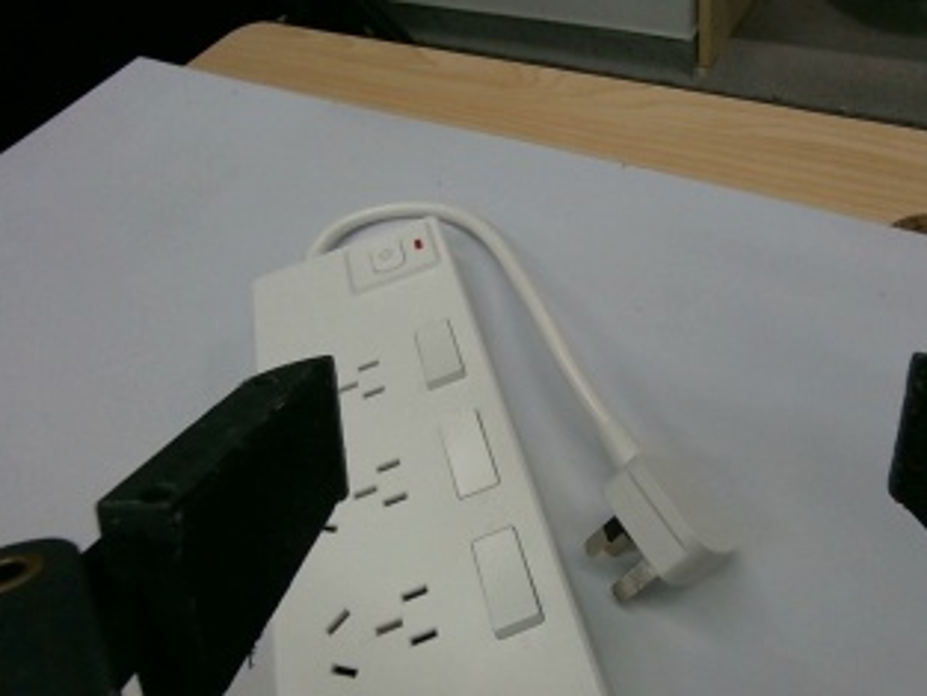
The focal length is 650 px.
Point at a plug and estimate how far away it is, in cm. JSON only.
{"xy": [670, 525], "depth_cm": 17.5}
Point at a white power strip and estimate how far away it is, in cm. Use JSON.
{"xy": [430, 605], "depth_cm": 18.2}
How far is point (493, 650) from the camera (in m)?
0.173
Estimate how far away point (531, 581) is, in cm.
18.1
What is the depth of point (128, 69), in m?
0.468
